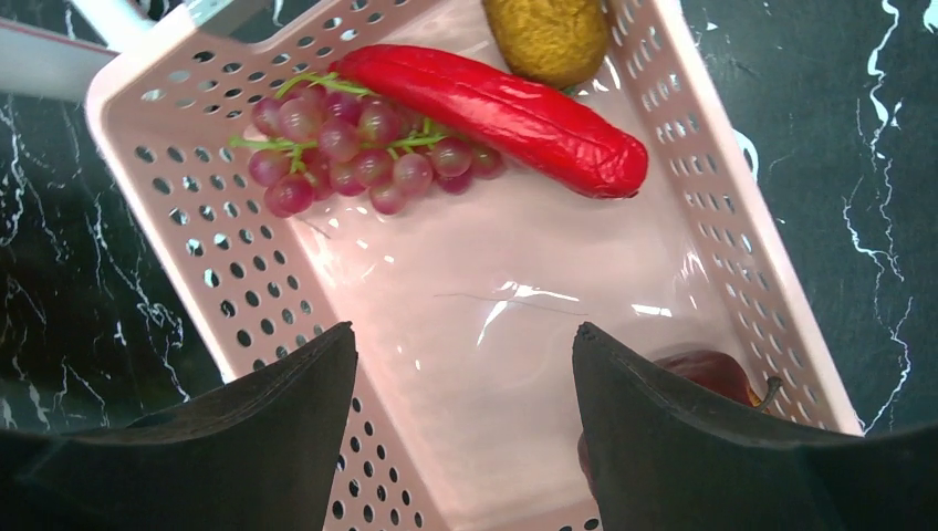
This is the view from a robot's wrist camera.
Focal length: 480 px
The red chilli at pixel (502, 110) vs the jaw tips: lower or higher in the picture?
Higher.

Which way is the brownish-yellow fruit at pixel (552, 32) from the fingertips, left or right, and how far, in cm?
3.3 centimetres to the right.

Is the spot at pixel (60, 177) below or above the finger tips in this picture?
Above.

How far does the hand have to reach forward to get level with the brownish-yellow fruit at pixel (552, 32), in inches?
3.7 inches.

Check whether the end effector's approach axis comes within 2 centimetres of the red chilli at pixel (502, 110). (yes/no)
No.

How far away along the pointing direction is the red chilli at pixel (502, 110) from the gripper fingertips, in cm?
7.9 centimetres.

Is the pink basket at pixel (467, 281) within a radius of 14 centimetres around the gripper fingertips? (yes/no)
Yes.

